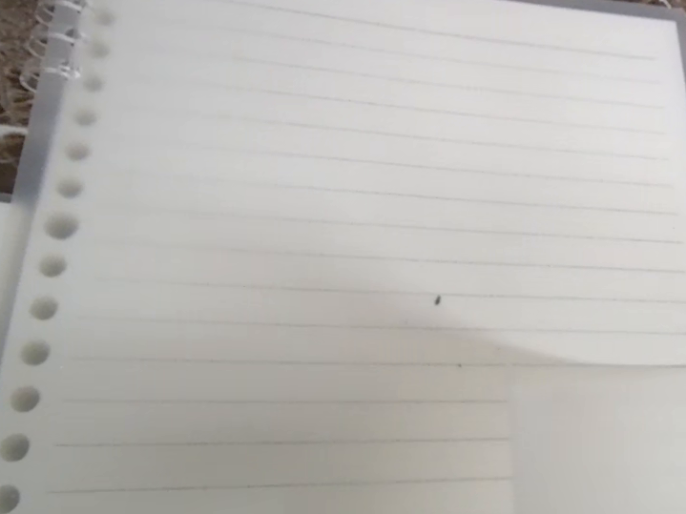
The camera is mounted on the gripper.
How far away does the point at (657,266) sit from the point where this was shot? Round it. 17 cm
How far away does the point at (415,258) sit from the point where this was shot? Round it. 17 cm
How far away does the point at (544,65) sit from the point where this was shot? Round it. 20 cm
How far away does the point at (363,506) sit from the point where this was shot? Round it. 15 cm
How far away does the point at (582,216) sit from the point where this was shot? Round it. 18 cm
